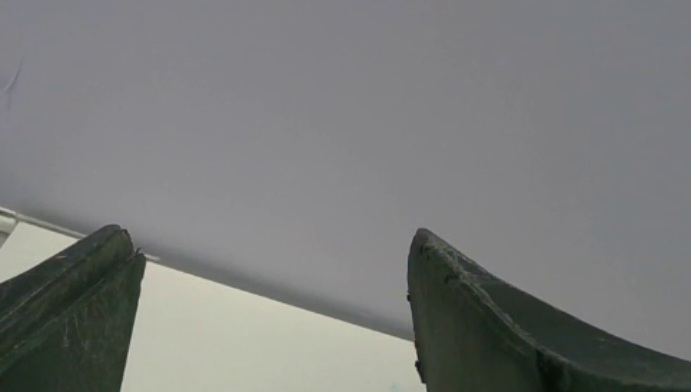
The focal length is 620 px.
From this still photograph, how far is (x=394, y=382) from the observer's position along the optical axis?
68.9 cm

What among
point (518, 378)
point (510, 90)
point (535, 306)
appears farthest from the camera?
point (510, 90)

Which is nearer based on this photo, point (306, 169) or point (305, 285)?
point (306, 169)

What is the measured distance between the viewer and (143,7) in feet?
1.741

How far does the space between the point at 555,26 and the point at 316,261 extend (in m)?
0.343

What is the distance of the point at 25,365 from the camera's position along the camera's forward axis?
0.280 feet

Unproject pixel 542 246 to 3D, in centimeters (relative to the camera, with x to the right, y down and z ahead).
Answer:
(20.3, 5.2, 67.0)

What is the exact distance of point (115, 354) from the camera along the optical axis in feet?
0.417

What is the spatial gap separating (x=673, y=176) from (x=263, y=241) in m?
0.411

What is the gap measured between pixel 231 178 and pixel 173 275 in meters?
0.141

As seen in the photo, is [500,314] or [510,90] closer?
[500,314]

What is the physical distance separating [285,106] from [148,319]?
0.855 ft

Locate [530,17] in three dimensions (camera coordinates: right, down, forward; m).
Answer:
(0.152, -0.149, 0.526)

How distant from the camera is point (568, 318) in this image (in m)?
0.093

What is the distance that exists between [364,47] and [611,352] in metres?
0.490

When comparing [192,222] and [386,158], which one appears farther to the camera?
[192,222]

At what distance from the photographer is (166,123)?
1.972ft

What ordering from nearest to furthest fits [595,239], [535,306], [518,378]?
[518,378], [535,306], [595,239]

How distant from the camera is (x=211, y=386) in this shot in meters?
0.595

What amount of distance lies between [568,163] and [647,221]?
110 mm

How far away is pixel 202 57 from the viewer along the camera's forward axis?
0.557 metres

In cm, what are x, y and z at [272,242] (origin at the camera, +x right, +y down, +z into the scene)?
(-8.2, 5.1, 68.5)

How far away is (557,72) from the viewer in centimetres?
55.3
